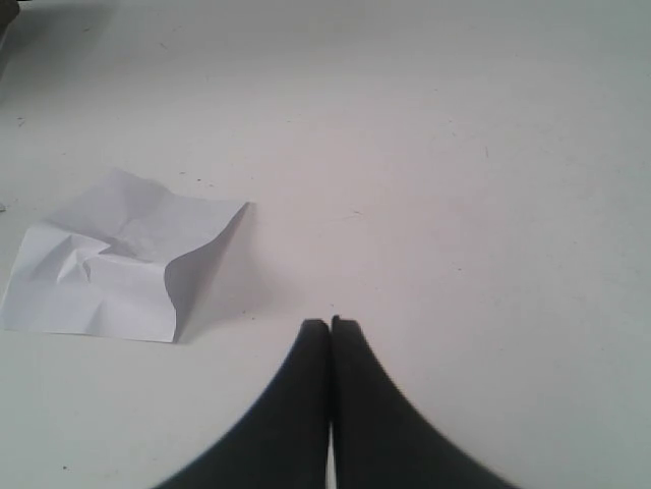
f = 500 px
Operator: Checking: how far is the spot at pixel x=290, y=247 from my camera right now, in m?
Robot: I'd estimate 0.315 m.
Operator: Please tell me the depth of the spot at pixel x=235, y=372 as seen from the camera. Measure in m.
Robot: Somewhere near 0.253 m.
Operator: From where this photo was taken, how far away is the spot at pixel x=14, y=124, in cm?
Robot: Looks like 42.6 cm.
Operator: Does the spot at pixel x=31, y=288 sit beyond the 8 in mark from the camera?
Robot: yes
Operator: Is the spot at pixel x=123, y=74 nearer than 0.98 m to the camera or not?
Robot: yes
